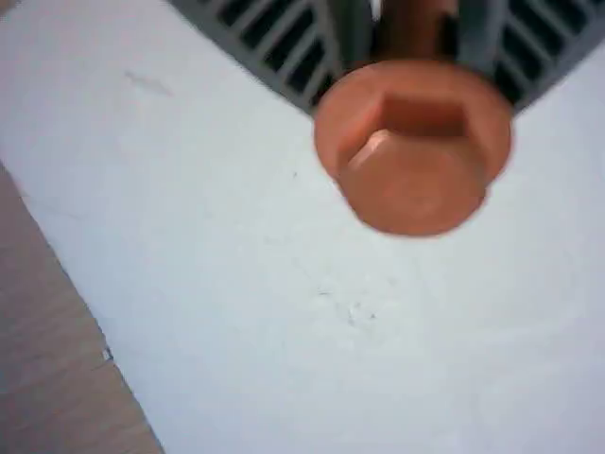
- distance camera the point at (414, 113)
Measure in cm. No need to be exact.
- That's 8 cm.
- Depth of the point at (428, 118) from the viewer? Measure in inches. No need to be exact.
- About 3 in from the camera.
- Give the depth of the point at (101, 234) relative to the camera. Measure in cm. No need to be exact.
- Close to 26 cm.
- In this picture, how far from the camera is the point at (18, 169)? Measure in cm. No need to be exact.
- That's 25 cm.
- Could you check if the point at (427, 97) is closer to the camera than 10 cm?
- yes
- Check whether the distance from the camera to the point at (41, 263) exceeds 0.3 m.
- no
